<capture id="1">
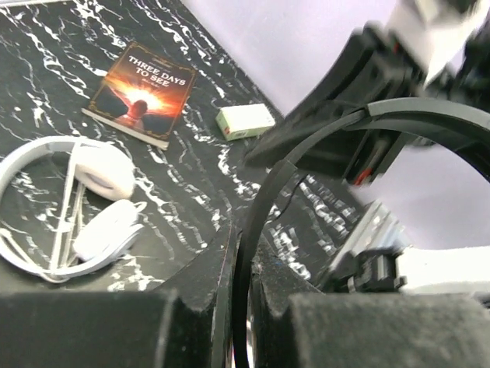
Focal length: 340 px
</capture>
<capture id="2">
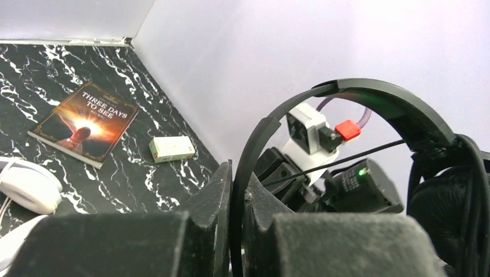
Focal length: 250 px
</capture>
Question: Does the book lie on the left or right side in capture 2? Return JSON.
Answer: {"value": "left"}

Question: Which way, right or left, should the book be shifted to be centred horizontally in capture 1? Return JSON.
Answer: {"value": "right"}

